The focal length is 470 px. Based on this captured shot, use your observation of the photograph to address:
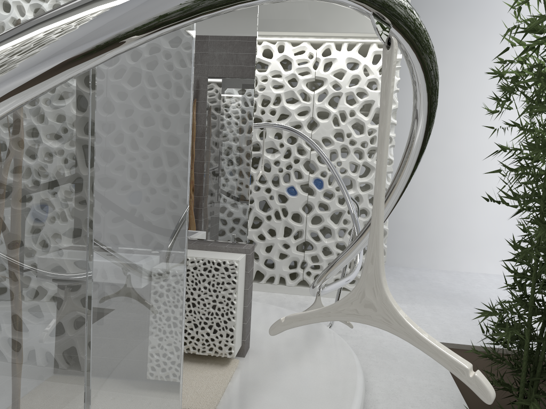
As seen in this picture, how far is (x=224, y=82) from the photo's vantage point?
141 inches

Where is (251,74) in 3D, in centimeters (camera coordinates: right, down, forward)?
(-16, -98, 356)

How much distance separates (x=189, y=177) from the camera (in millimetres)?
1997

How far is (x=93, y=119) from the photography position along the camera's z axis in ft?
3.98

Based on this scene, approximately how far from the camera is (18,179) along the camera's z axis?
4.12ft

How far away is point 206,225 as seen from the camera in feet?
12.2

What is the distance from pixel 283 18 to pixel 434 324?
3.75 meters

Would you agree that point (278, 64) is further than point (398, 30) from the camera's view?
Yes

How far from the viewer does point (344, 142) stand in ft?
18.7

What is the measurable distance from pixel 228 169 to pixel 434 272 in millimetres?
5187

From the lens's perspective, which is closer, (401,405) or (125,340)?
(125,340)

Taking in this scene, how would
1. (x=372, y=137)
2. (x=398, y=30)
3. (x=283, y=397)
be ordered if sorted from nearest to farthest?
(x=398, y=30) → (x=283, y=397) → (x=372, y=137)

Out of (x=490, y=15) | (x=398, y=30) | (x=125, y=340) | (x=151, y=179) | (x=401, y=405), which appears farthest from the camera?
(x=490, y=15)

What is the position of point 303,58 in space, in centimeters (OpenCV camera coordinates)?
(37, -176, 569)

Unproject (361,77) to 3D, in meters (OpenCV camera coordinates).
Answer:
(1.05, -1.51, 5.62)

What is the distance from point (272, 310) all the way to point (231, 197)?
164 cm

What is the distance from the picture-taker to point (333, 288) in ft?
11.0

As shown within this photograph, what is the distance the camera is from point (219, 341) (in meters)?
3.37

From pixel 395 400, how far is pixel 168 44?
2904 millimetres

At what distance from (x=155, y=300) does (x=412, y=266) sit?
22.5ft

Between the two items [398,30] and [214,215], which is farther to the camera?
[214,215]

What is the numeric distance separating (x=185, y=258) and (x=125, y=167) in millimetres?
715

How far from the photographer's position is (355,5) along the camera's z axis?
0.67 m
